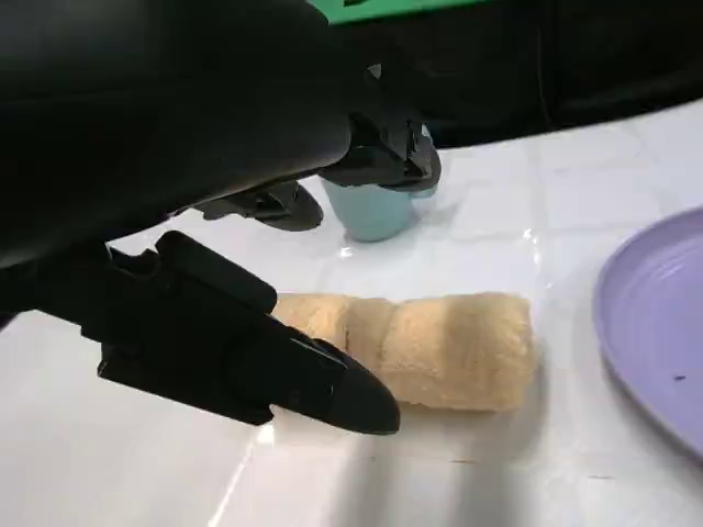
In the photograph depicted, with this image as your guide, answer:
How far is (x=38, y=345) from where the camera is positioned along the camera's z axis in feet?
1.53

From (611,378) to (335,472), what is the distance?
0.15m

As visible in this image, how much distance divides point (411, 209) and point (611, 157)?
0.18 metres

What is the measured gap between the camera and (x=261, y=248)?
18.49 inches

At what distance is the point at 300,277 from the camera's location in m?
0.40

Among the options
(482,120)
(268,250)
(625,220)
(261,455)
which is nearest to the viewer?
(261,455)

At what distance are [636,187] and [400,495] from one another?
29.6 cm

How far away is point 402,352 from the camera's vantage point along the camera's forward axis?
0.681 ft

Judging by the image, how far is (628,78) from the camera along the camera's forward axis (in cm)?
68.0

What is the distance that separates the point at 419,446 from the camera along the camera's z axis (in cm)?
23.1

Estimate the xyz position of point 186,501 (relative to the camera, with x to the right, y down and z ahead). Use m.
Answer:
(-0.101, 0.140, 0.253)

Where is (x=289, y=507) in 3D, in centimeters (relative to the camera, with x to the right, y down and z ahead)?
(-3.6, 12.9, 22.7)

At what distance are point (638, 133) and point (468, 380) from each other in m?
0.34

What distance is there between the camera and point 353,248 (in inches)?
16.11

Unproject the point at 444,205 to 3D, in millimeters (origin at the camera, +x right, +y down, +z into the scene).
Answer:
(83, -57, 416)

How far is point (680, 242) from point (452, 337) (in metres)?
0.18

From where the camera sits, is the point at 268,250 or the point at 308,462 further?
the point at 268,250

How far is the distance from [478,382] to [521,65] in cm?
69.6

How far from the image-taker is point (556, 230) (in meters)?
0.33

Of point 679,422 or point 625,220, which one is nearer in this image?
point 679,422

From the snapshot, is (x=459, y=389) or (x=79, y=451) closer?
(x=459, y=389)

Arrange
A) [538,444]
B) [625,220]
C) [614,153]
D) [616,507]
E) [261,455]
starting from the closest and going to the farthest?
[616,507] < [538,444] < [261,455] < [625,220] < [614,153]

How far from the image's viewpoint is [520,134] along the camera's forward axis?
2.614 ft
